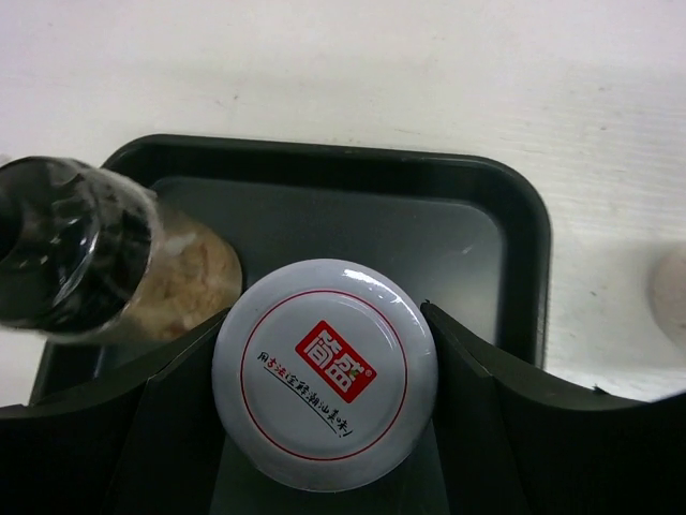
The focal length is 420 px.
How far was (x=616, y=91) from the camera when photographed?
223 mm

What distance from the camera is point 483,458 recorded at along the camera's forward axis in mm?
80

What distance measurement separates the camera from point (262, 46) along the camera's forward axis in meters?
0.263

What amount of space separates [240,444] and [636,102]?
0.251 m

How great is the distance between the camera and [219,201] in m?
0.243

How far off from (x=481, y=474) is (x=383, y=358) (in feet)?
0.125

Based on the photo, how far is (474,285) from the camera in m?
0.212

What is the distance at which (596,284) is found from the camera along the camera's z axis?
20.4cm

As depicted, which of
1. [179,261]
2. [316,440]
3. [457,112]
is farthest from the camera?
[457,112]

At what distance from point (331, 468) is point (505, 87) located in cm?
21.6

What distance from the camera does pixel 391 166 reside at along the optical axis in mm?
213

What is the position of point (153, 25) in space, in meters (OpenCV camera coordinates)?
(-0.128, -0.158, 0.280)

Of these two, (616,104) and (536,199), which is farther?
(616,104)

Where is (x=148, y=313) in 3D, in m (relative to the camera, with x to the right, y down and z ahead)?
(-0.074, 0.020, 0.158)

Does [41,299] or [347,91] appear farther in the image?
[347,91]

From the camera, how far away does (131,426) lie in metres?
0.073
